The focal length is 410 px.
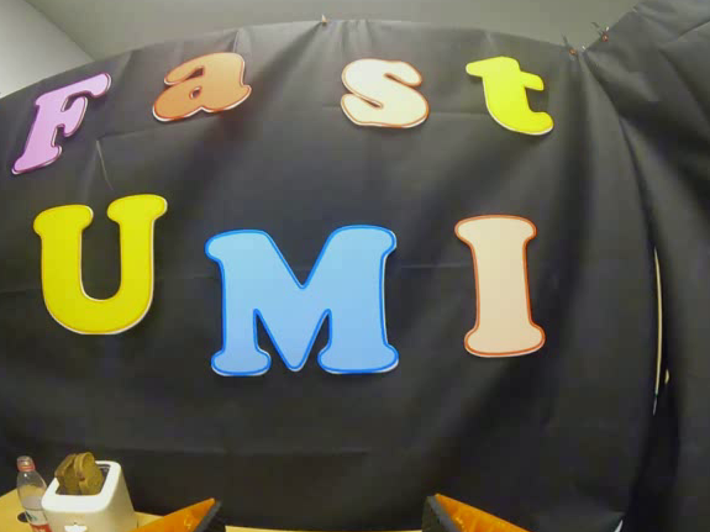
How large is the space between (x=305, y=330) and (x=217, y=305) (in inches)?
6.95

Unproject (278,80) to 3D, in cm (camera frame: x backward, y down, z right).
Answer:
(-82.7, -50.6, -16.5)

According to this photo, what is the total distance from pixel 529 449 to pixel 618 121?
95.5 centimetres

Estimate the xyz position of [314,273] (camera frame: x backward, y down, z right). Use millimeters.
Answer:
(-729, 15, -75)

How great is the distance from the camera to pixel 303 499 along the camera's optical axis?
0.630m

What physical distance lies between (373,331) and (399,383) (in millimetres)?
119

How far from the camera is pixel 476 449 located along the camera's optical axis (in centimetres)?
65.8

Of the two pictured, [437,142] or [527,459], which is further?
[437,142]

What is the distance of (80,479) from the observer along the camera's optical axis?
0.434 m

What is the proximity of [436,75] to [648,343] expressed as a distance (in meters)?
0.844

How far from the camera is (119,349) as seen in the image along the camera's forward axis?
2.227ft

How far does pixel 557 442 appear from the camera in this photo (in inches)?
25.63

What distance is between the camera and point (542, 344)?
0.703 metres

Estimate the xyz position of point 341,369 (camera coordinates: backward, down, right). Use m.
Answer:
(-0.691, 0.212, -0.024)

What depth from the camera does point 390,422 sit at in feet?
2.197

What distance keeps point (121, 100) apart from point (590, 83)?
1230 millimetres

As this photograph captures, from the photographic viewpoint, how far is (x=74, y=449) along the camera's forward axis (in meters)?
0.613

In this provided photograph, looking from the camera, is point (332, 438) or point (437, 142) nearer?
point (332, 438)

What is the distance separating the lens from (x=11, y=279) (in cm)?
63.6

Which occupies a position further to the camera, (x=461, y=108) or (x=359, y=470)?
(x=461, y=108)

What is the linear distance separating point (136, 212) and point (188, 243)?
0.152 meters
